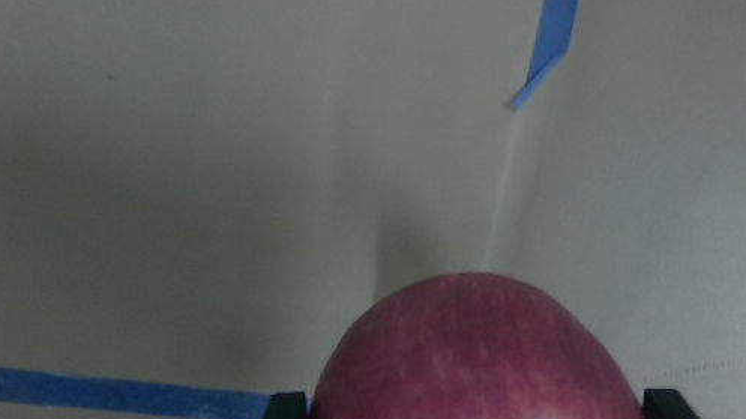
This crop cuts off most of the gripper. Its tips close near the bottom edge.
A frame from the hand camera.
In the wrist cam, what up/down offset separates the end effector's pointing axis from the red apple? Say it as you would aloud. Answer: eighteen millimetres up
